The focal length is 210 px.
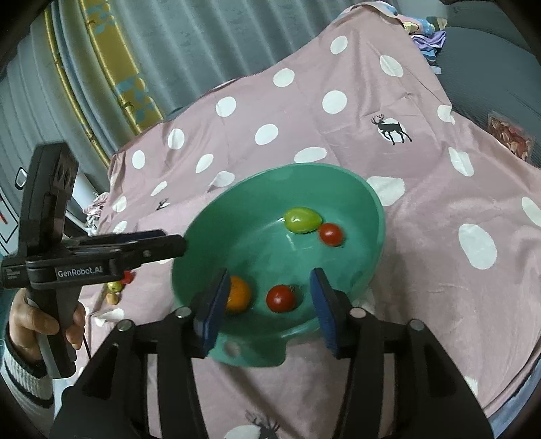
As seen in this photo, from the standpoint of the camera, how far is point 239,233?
11.04 inches

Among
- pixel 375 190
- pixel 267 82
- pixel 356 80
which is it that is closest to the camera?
pixel 375 190

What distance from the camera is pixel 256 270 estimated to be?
24.7 cm

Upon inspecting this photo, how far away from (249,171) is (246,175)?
1.3 cm

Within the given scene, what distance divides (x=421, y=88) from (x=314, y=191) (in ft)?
1.405

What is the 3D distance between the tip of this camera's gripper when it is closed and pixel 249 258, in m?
0.138

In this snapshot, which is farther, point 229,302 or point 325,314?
point 229,302

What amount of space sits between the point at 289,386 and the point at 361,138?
1.433 ft

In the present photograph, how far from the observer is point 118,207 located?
63.6 centimetres

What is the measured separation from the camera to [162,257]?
14.8 centimetres

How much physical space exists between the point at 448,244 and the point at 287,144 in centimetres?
40.0

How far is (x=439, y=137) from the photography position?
31.3cm

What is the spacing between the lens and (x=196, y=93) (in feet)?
2.886

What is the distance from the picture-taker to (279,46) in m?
0.759

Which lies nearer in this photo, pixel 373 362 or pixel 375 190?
pixel 373 362

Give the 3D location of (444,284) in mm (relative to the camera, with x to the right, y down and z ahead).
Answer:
(174, 65, 147)

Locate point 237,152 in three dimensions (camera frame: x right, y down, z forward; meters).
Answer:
(-0.096, -0.187, 0.540)

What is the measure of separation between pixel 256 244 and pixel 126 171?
712mm

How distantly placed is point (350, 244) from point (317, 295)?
133mm

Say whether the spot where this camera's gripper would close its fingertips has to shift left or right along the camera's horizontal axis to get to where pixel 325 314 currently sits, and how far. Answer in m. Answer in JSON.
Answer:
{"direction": "right", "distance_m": 0.022}

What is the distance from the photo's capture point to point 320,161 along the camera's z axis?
37.3cm

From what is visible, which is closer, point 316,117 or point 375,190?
point 375,190

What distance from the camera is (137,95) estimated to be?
798 mm

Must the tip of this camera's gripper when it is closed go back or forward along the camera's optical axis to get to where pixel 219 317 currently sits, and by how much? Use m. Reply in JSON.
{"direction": "back", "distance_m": 0.044}

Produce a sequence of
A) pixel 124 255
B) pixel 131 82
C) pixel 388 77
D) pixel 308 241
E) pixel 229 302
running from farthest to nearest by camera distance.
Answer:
1. pixel 131 82
2. pixel 388 77
3. pixel 308 241
4. pixel 229 302
5. pixel 124 255

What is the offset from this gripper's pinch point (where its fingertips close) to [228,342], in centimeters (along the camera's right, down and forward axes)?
(-2.9, 4.1, -1.6)

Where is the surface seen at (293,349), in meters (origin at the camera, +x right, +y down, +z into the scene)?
(0.020, 0.119, 0.164)
